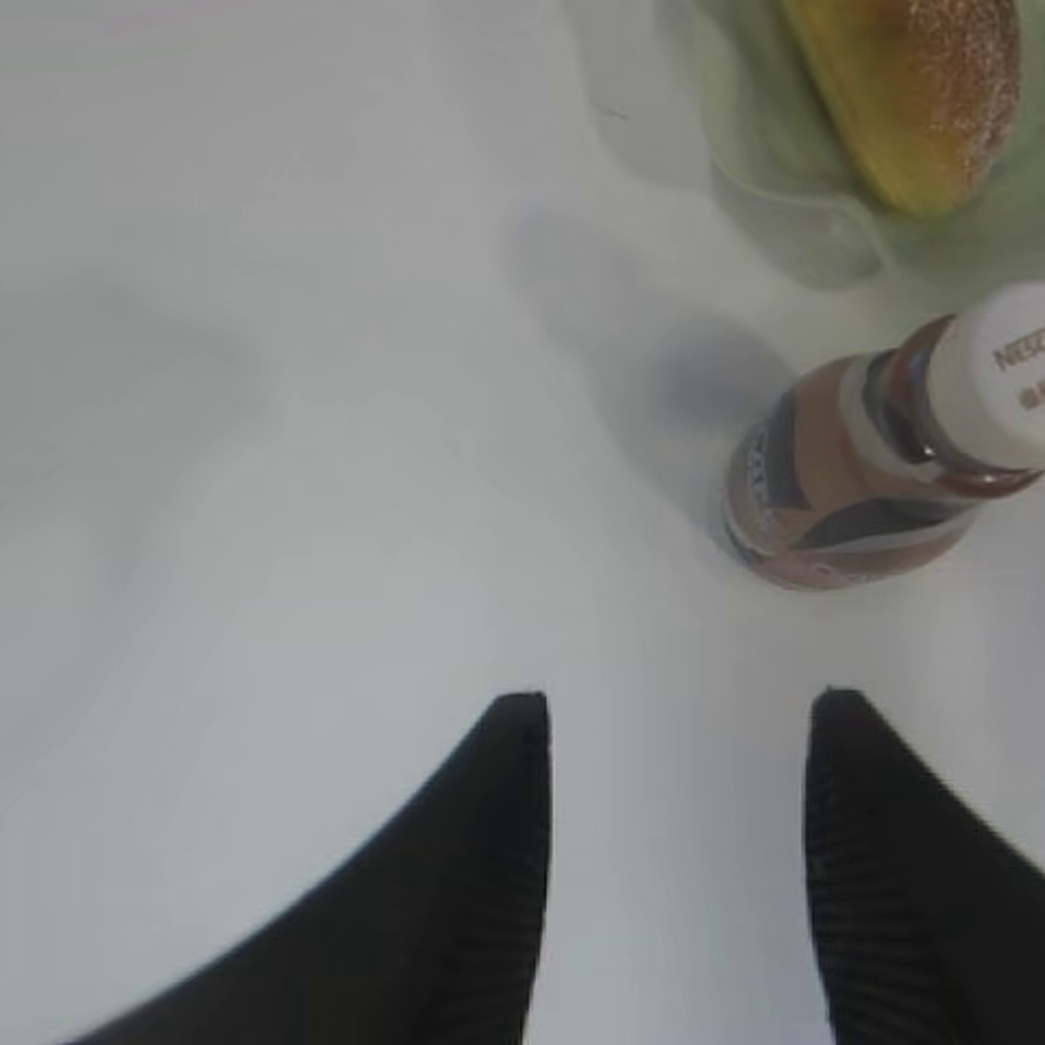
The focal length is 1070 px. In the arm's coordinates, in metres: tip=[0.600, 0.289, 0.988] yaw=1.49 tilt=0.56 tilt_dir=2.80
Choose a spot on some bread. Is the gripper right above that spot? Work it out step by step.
Bread: at (917, 77)
Spot straight below the gripper: (560, 707)
Error right in the image ≈ 0.097 m
Error up in the image ≈ 0.184 m
Image right, in the arm's axes = (cos(yaw), sin(yaw)) = (cos(1.49), sin(1.49)) = (0.081, 0.997)
Image up, in the arm's axes = (-sin(yaw), cos(yaw)) = (-0.997, 0.081)
Move = error right × image right + error up × image up = 0.097 × (0.081, 0.997) + 0.184 × (-0.997, 0.081) = (-0.176, 0.112) m
New position = tip + move = (0.600, 0.289) + (-0.176, 0.112) = (0.424, 0.401) m
Distance to move = √((-0.176)² + 0.112²) = 0.209 m
Lined up (within 0.02 m)? 0.209 ≥ 0.02, so no
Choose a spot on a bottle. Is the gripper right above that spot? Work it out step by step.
Bottle: at (869, 469)
Spot straight below the gripper: (560, 707)
Error right in the image ≈ 0.060 m
Error up in the image ≈ 0.055 m
Image right, in the arm's axes = (cos(yaw), sin(yaw)) = (cos(1.49), sin(1.49)) = (0.081, 0.997)
Image up, in the arm's axes = (-sin(yaw), cos(yaw)) = (-0.997, 0.081)
Move = error right × image right + error up × image up = 0.060 × (0.081, 0.997) + 0.055 × (-0.997, 0.081) = (-0.050, 0.064) m
New position = tip + move = (0.600, 0.289) + (-0.050, 0.064) = (0.550, 0.353) m
Distance to move = √((-0.050)² + 0.064²) = 0.081 m
Lined up (within 0.02 m)? 0.081 ≥ 0.02, so no
